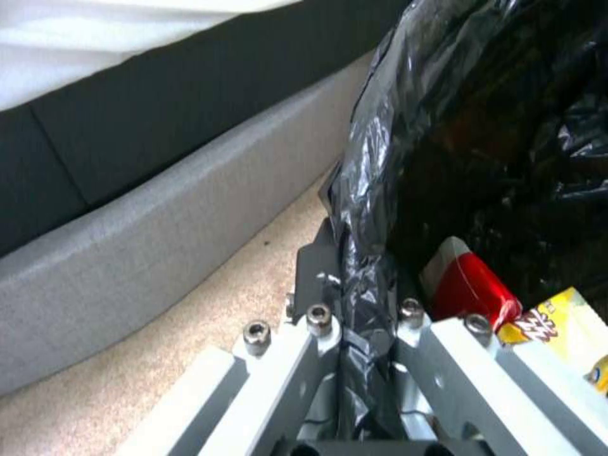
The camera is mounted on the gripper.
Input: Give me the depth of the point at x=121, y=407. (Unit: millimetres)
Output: 470 mm
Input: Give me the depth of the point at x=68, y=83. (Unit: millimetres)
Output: 345 mm
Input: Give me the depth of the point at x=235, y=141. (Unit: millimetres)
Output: 513 mm
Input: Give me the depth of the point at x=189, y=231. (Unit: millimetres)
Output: 511 mm
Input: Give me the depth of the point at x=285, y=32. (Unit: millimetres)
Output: 478 mm
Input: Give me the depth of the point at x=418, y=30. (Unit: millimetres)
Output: 102 mm
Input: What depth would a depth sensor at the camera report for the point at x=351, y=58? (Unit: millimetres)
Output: 618 mm
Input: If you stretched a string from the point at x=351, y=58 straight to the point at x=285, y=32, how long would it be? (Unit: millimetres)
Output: 189 mm
